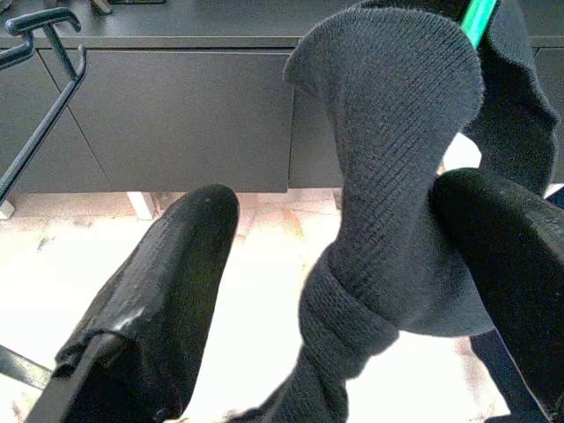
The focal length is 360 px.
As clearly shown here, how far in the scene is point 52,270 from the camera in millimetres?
881

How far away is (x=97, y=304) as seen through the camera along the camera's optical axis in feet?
0.20

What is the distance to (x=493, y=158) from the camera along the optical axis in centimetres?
12.2

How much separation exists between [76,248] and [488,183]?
3.371 ft

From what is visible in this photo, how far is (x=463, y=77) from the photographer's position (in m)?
0.07

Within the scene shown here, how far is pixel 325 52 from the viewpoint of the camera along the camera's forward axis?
90 millimetres

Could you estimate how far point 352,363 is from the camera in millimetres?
72

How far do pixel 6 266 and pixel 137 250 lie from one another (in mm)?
1058

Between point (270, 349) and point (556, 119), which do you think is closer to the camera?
point (556, 119)

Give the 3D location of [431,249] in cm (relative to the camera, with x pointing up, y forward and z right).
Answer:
(-1.1, 9.1, 3.8)

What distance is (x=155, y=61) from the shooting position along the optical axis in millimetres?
520

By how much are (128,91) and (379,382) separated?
75.6cm

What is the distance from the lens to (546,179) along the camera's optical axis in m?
0.11

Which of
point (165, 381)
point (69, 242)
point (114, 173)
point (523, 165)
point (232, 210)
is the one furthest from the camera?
point (69, 242)

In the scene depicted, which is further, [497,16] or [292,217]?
[292,217]

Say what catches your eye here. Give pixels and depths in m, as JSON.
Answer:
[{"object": "garment", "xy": [397, 176], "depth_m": 0.071}]

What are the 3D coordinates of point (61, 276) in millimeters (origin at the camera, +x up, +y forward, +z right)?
(-169, 874, -551)

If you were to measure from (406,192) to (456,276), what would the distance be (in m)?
0.04
